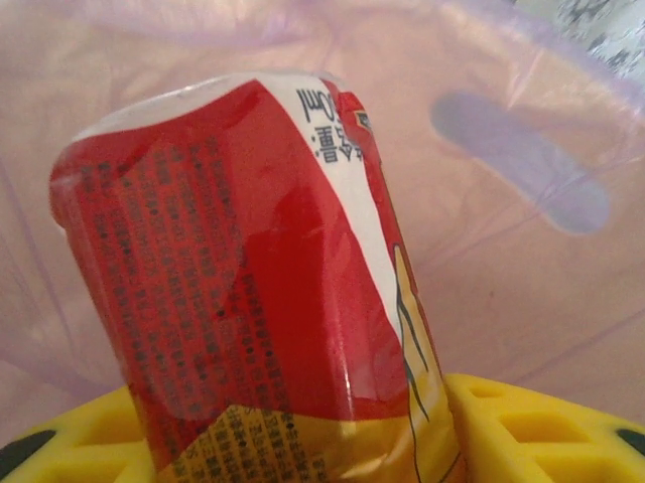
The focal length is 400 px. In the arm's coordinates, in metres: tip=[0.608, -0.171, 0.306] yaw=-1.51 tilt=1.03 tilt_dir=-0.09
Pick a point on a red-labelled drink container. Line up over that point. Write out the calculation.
Red-labelled drink container: pixel (223, 208)
Spot straight below the gripper: (333, 390)
Gap right in the picture: about -0.027 m
Gap up in the picture: about 0.012 m
Picture right, in the arm's axes = (cos(yaw), sin(yaw)) = (cos(-1.51), sin(-1.51)) = (0.061, -0.998)
Picture up, in the arm's axes = (-sin(yaw), cos(yaw)) = (0.998, 0.061)
Move = gap right * picture right + gap up * picture up = -0.027 * (0.061, -0.998) + 0.012 * (0.998, 0.061) = (0.010, 0.028) m
New position = tip + move = (0.608, -0.171) + (0.010, 0.028) = (0.618, -0.143) m
Distance to move = sqrt(0.010^2 + 0.028^2) = 0.030 m
Already lined up (within 0.02 m)? 0.030 >= 0.02, so no
